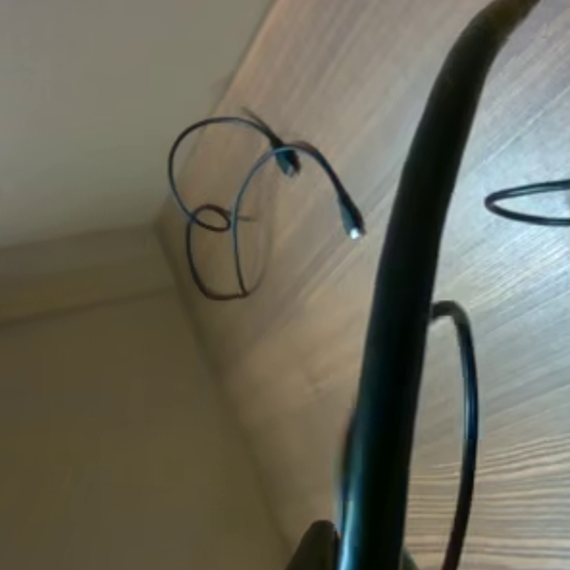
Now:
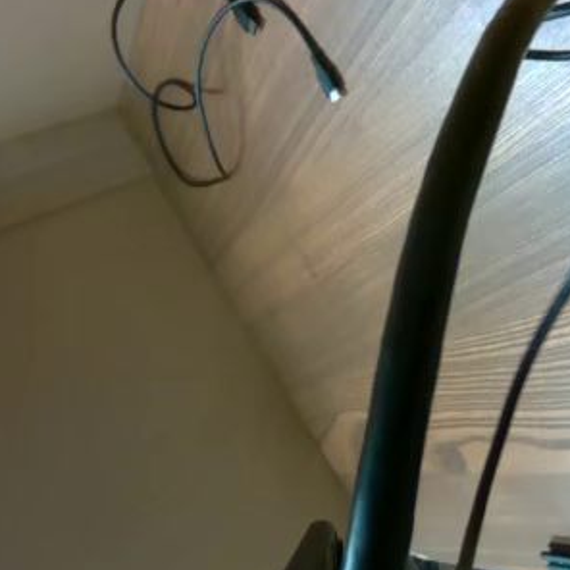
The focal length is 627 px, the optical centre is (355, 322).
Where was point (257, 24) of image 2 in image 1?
[295, 168]
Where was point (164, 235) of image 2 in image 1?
[178, 342]
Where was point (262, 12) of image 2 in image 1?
[301, 160]
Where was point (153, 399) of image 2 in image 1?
[141, 498]
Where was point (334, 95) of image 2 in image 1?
[354, 233]
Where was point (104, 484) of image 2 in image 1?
out of view
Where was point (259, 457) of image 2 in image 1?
out of view
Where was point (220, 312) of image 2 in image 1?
[219, 420]
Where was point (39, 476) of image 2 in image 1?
[15, 563]
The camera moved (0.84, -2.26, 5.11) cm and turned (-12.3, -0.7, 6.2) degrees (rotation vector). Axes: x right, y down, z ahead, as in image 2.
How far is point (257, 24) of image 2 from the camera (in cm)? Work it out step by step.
In image 1: (295, 168)
Lens distortion: small
With the camera's turn undone = (295, 168) rotated by (12.3, 0.7, -6.2) degrees = (273, 23)
Disparity in x = 273 − 257 = 16 px
Pixels from centre = 273 − 355 = -82 px
Depth = (focal length × move right − pixels from centre × move ahead) ÷ disparity = (627 × 0.84 − (-82) × 5.11) ÷ 16 = (526.68 − (-419.02)) ÷ 16 = 945.7 ÷ 16 = 59.1 cm
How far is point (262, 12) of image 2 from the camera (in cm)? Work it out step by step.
In image 1: (301, 160)
Lens distortion: small
With the camera's turn undone = (301, 160) rotated by (12.3, 0.7, -6.2) degrees = (278, 13)
Disparity in x = 278 − 262 = 16 px
Pixels from centre = 278 − 355 = -77 px
Depth = (focal length × move right − pixels from centre × move ahead) ÷ disparity = (627 × 0.84 − (-77) × 5.11) ÷ 16 = (526.68 − (-393.47)) ÷ 16 = 920.15 ÷ 16 = 57.5 cm
